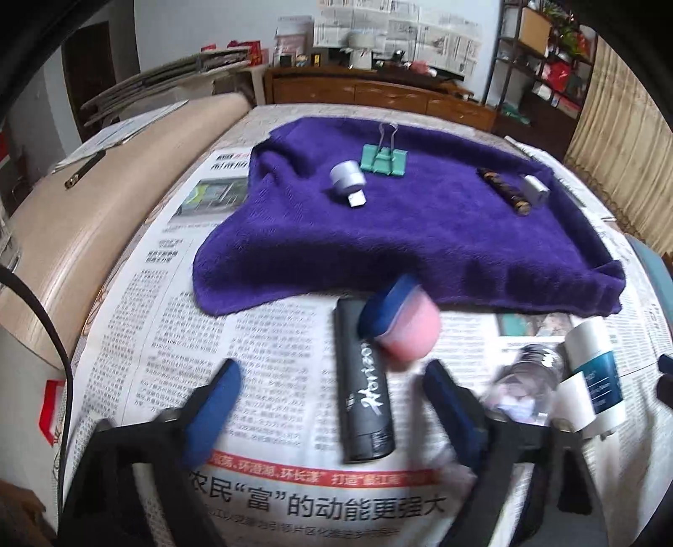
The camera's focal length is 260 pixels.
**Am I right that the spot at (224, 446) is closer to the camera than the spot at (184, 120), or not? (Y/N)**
Y

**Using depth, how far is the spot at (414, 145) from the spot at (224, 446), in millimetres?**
320 millimetres

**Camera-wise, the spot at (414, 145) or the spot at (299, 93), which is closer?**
the spot at (414, 145)

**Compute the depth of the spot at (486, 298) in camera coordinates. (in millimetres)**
135 millimetres

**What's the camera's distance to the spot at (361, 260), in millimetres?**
128 millimetres

